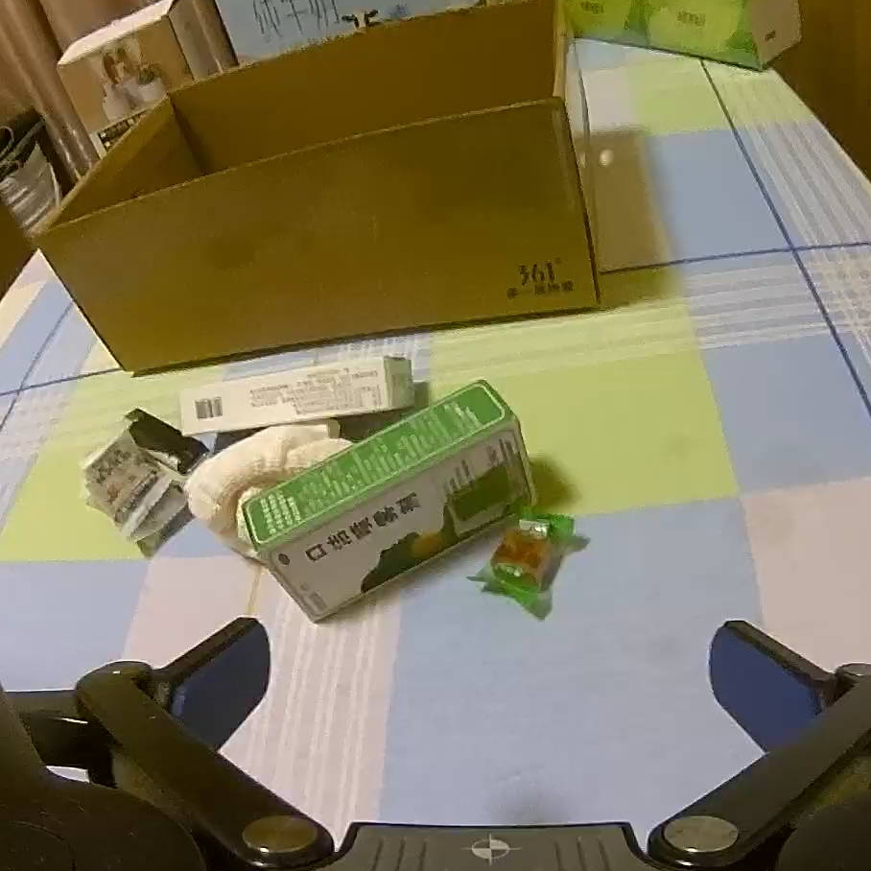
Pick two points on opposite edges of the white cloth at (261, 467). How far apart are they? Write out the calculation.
Actual size ≈ 6.3 cm
Opposite edges: (210, 528), (299, 424)
Apparent size = sqrt((299 - 210)^2 + (528 - 424)^2) = 137 px
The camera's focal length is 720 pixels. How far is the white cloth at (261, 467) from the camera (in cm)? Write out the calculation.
Distance = focal length * actual size / apparent size = 720 * 6.3 / 137 = 33.1 cm
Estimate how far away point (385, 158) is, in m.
0.330
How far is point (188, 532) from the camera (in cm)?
35.8
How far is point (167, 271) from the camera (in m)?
0.394
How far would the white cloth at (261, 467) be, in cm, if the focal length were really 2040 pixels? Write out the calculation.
Distance = focal length * actual size / apparent size = 2040 * 6.3 / 137 = 93.8 cm
